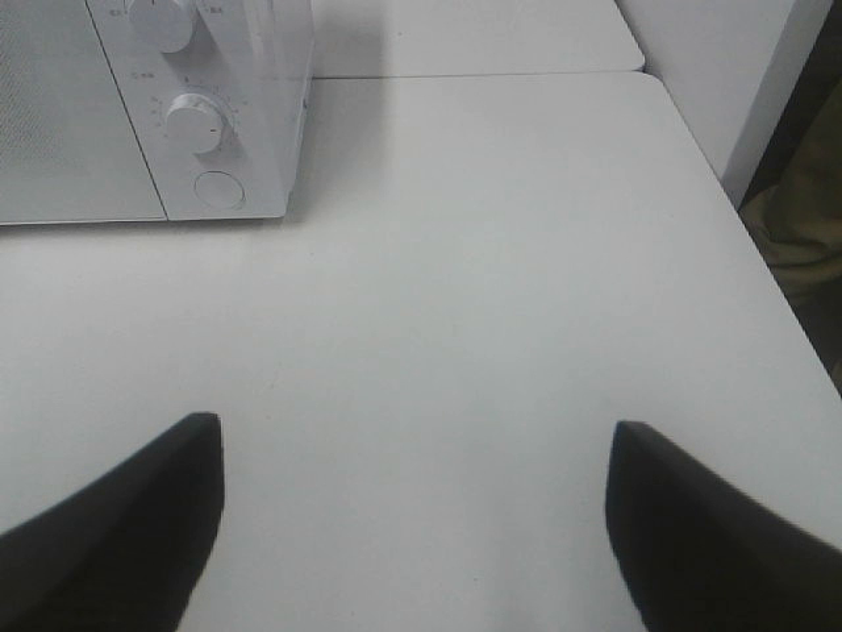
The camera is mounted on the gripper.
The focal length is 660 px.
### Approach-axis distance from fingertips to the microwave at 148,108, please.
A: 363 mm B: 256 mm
A: 363 mm

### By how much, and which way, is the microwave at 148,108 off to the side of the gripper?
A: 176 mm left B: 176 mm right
A: 176 mm left

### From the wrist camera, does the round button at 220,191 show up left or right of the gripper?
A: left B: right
A: left

